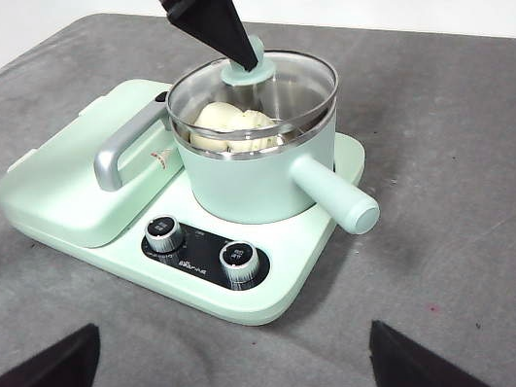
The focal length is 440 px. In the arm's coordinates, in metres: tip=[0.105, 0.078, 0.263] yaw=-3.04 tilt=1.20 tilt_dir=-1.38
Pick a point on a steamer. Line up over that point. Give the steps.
Steamer: pixel (251, 186)
Spot straight below the gripper: below the image
Offset right in the image ≈ -0.013 m
Offset up in the image ≈ 0.239 m
Image right, in the arm's axes = (cos(yaw), sin(yaw)) = (cos(-3.04), sin(-3.04)) = (-0.995, -0.101)
Image up, in the arm's axes = (-sin(yaw), cos(yaw)) = (0.101, -0.995)
Move = offset right × image right + offset up × image up = -0.013 × (-0.995, -0.101) + 0.239 × (0.101, -0.995) = (0.037, -0.236) m
Goal = tip + move = (0.105, 0.078) + (0.037, -0.236) = (0.142, -0.158) m
Length of the move = √(0.037² + (-0.236)²) = 0.239 m
Lined up before moving (within 0.02 m)? 0.239 ≥ 0.02, so no
